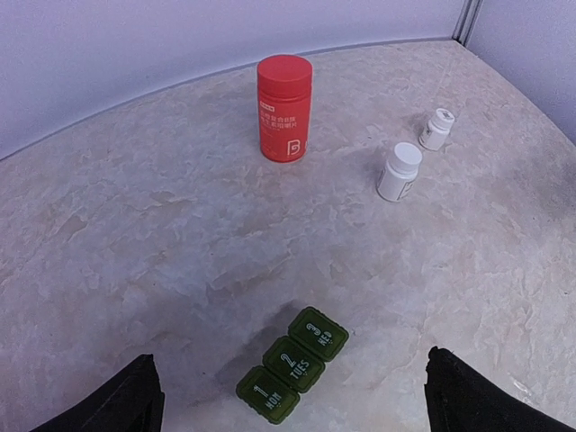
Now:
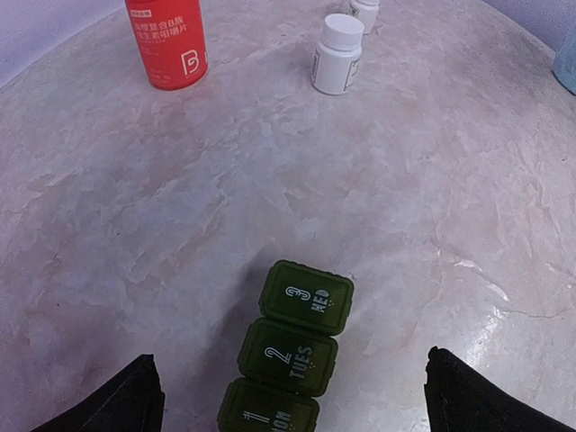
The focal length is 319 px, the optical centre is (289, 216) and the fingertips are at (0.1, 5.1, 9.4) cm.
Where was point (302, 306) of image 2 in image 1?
[313, 337]
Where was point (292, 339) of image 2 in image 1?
[300, 354]
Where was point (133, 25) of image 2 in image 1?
[259, 110]
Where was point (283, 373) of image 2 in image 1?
[287, 371]
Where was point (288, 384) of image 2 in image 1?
[287, 379]
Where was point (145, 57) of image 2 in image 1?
[262, 134]
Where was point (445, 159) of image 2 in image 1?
[455, 271]
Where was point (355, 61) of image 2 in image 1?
[410, 182]
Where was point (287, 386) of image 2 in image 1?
[286, 380]
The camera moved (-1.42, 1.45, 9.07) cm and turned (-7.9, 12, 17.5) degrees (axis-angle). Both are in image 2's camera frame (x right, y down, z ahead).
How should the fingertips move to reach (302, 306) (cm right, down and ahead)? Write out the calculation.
Same point in image 1: (313, 337)
Lens distortion: too large to triangulate
Estimated depth ≈ 14.1 cm
Right of the camera = (x - centre x) · depth / focal length = (302 - 289) · 14.1 / 319 = 0.6 cm
Down from the camera = (y - centre y) · depth / focal length = (306 - 216) · 14.1 / 319 = 4.0 cm
Offset = (right, down, depth) - fingertips = (0.6, 4.0, 14.1) - (0.1, 5.1, 9.4) = (0.5, -1.1, 4.7) cm
Between the fingers? no
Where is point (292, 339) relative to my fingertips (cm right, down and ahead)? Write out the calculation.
Same point in image 1: (300, 354)
Lens distortion: too large to triangulate
Estimated depth ≈ 13.3 cm
Right of the camera ≈ 0.2 cm
Down from the camera ≈ 5.4 cm
Offset = (right, down, depth) - fingertips = (0.2, 5.4, 13.3) - (0.1, 5.1, 9.4) = (0.1, 0.3, 3.9) cm
Between the fingers? no
